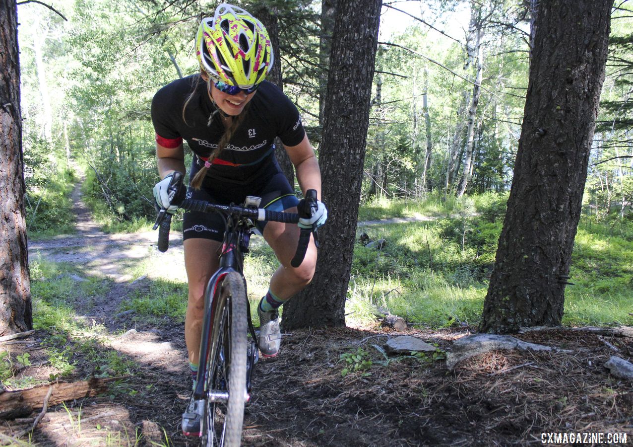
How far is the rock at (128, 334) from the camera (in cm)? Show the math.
Endpoints: (119, 337), (136, 330)
Actual size: about 23.2 cm
Apparent size = sqrt((136 - 119)^2 + (337 - 330)^2) = 18 px
Focal length: about 410 px
Depth = focal length * actual size / apparent size = 410 * 23.2 / 18 = 528.4 cm
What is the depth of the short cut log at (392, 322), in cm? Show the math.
Endpoints: (383, 318), (406, 327)
Actual size: about 35.5 cm
Apparent size = sqrt((406 - 383)^2 + (327 - 318)^2) = 25 px
Depth = focal length * actual size / apparent size = 410 * 35.5 / 25 = 582.2 cm
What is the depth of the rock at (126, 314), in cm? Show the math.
Endpoints: (116, 316), (135, 310)
Actual size: about 33.2 cm
Apparent size = sqrt((135 - 116)^2 + (316 - 310)^2) = 20 px
Depth = focal length * actual size / apparent size = 410 * 33.2 / 20 = 680.6 cm
